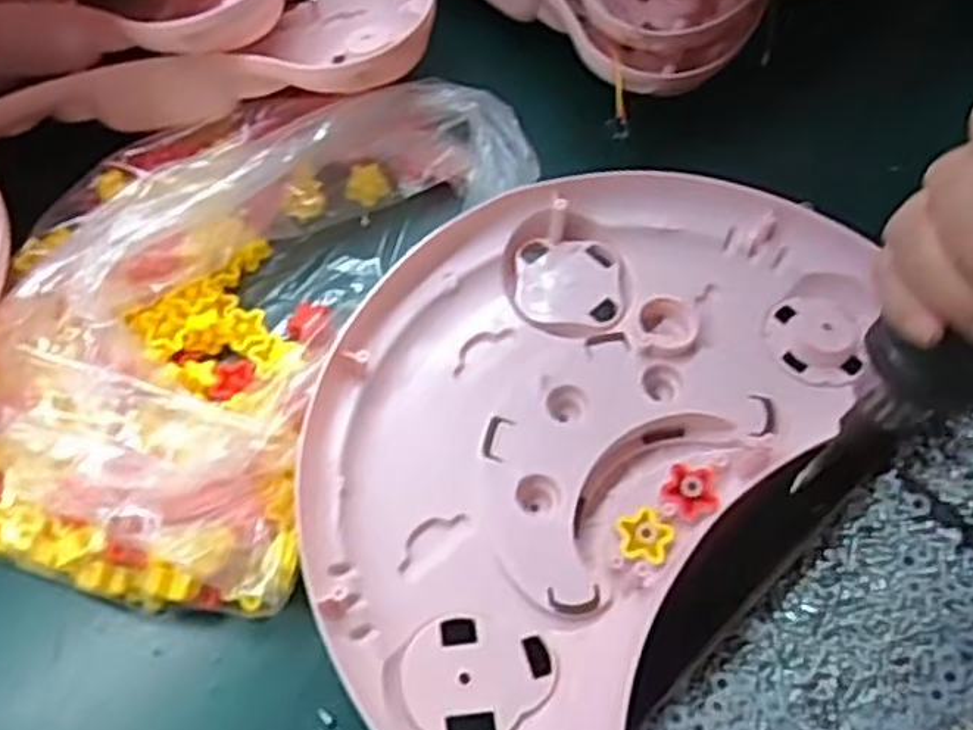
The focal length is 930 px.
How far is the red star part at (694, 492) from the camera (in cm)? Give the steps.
Endpoints: (660, 494), (718, 494)
True size ~ 2.9 cm
Apparent size = 718 - 660 = 58 px
Depth = focal length * true size / apparent size = 930 * 2.9 / 58 = 46.5 cm
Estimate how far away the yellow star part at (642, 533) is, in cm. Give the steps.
Endpoints: (651, 506), (651, 566)
True size ~ 2.8 cm
Apparent size = 566 - 506 = 60 px
Depth = focal length * true size / apparent size = 930 * 2.8 / 60 = 43.4 cm
